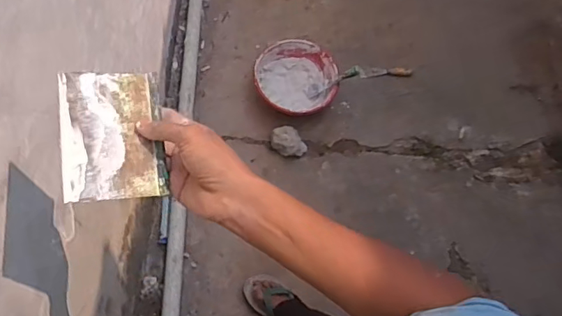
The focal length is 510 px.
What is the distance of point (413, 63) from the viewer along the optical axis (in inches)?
65.91

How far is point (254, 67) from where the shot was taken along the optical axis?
1.572 metres

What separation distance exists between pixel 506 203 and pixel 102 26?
126.6 cm

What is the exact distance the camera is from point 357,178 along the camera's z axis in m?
1.555

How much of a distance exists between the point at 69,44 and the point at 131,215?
1.798ft

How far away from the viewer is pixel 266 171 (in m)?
1.567

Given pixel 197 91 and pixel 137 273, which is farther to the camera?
pixel 197 91

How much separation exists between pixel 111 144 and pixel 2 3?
8.97 inches

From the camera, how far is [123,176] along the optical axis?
434mm

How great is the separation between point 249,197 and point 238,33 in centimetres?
135.9

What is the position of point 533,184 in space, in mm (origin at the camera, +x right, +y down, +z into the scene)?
(736, 76, 1583)

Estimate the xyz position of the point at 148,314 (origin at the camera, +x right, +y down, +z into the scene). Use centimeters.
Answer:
(-35.2, 41.4, 134.9)

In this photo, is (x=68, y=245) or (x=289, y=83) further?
(x=289, y=83)

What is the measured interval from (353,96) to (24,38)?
4.175 ft

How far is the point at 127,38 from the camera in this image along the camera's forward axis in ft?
3.360

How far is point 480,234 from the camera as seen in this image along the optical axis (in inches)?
61.96

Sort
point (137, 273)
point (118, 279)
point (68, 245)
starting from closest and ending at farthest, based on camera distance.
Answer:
point (68, 245) → point (118, 279) → point (137, 273)

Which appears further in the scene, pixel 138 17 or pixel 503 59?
pixel 503 59

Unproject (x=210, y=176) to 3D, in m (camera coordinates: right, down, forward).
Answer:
(-0.057, 0.015, 0.414)

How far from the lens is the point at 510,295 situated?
154.7cm

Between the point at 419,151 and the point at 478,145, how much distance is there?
18.0 centimetres

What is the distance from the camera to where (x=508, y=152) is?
5.263 feet

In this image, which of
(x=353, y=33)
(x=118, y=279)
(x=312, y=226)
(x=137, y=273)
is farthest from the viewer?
(x=353, y=33)
